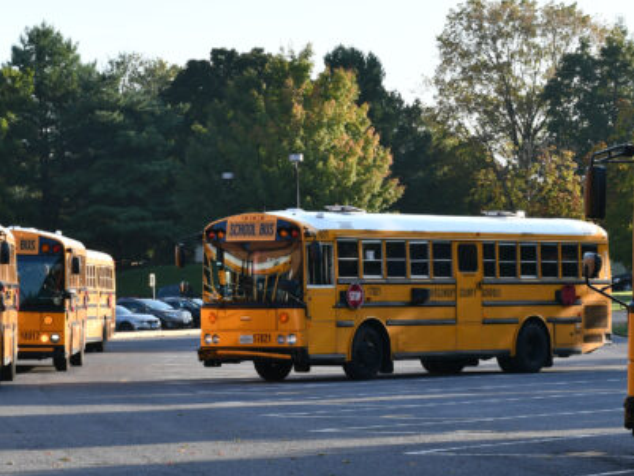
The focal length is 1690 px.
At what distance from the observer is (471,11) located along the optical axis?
78.5 metres

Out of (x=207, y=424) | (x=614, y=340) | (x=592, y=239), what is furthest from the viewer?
(x=614, y=340)

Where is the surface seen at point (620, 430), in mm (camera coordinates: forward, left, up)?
(19297, -3497, -2223)

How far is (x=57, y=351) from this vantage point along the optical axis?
117 ft

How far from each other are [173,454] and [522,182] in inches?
2383

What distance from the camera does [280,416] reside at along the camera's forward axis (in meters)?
21.7

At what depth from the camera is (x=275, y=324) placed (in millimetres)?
29518

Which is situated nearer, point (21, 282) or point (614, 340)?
point (21, 282)

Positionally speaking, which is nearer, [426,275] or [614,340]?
[426,275]

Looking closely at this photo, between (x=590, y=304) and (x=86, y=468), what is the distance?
2050cm

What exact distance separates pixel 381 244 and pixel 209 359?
12.6ft

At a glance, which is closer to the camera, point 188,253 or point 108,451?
point 108,451

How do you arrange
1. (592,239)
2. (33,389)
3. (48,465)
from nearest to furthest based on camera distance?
(48,465)
(33,389)
(592,239)

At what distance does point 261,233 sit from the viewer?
3001 centimetres

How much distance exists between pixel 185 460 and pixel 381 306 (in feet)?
48.6

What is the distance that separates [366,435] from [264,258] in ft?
37.8

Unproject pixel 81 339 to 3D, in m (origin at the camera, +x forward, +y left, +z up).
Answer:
(39.51, 5.46, -2.35)

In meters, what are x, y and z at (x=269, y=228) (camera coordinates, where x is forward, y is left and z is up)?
(29.94, 0.83, 0.17)

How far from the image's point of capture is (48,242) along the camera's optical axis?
36.4 m

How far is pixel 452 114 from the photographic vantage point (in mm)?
79311

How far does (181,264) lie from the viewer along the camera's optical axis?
33210mm

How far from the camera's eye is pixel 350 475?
14593mm

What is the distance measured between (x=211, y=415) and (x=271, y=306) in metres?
7.51
